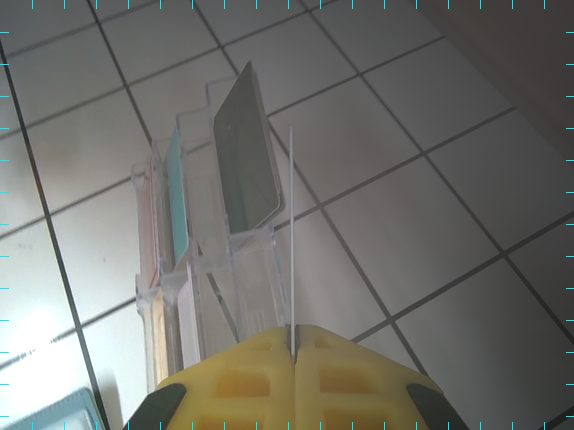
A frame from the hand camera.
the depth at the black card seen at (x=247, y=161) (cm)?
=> 18.5 cm.
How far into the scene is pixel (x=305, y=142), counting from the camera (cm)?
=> 30.4 cm.
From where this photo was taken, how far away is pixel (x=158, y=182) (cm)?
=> 24.1 cm.
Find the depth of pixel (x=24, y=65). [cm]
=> 35.3 cm.
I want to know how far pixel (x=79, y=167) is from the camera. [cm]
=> 30.5 cm.
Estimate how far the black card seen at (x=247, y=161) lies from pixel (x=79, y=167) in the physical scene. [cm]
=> 20.0 cm.
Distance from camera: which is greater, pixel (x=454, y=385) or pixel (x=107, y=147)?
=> Pixel (x=107, y=147).
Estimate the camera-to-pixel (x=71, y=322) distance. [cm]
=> 25.4 cm.
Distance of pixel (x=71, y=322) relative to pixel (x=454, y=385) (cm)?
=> 26.9 cm.
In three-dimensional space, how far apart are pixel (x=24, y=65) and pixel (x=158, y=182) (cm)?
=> 24.6 cm.
